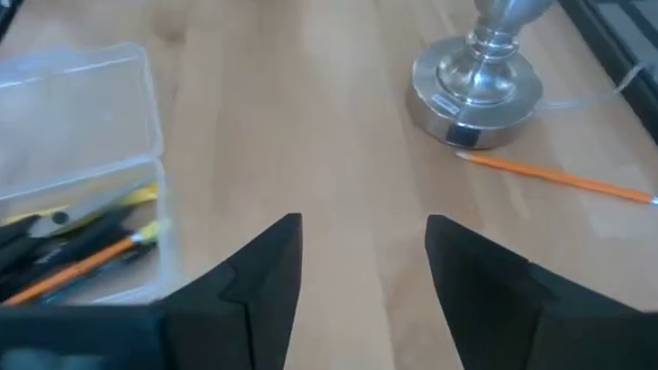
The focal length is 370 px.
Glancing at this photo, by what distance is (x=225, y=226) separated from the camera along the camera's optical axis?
0.318m

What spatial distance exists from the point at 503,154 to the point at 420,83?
0.352 ft

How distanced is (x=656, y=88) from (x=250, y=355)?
476 mm

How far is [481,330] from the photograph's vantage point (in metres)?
0.076

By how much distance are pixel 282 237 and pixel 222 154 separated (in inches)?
11.35

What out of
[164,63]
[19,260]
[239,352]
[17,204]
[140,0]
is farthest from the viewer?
[140,0]

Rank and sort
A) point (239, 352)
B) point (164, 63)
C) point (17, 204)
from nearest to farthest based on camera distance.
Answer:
point (239, 352), point (17, 204), point (164, 63)

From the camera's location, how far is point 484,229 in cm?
31.3

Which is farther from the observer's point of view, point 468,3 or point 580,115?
point 468,3

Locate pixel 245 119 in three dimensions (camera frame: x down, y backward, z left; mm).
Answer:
(-69, -381, 87)

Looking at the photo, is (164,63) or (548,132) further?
(164,63)

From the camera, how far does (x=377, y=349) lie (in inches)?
10.45

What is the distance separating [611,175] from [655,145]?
0.066 metres

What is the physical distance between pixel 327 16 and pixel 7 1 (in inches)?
17.10

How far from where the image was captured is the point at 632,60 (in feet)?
1.285

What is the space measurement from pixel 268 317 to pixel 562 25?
53.5 centimetres

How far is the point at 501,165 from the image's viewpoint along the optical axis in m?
0.343

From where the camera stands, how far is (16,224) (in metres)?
0.288

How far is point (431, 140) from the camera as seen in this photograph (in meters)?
0.364

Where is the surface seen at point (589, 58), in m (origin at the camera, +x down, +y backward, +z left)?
(-0.148, -0.420, -0.305)

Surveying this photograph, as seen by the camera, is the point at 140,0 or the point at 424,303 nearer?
the point at 424,303

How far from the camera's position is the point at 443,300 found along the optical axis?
0.094 meters

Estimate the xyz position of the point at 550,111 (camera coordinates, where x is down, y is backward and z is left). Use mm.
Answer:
(-77, -380, -233)
